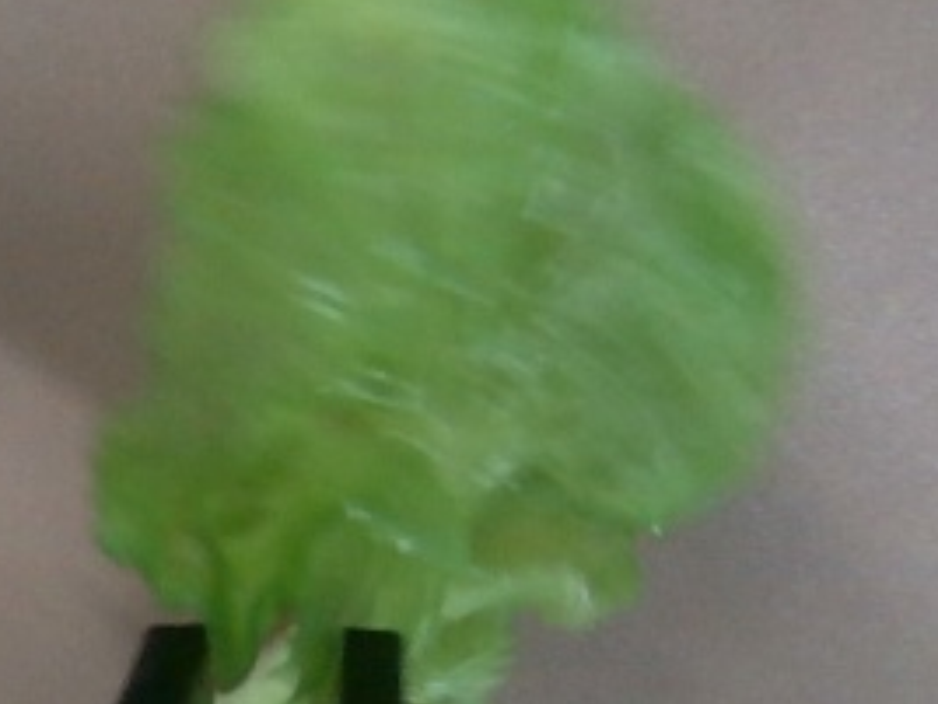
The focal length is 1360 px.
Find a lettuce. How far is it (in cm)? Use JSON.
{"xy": [449, 302], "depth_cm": 17.5}
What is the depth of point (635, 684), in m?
0.243
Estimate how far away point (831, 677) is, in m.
0.245
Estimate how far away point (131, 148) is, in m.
0.207
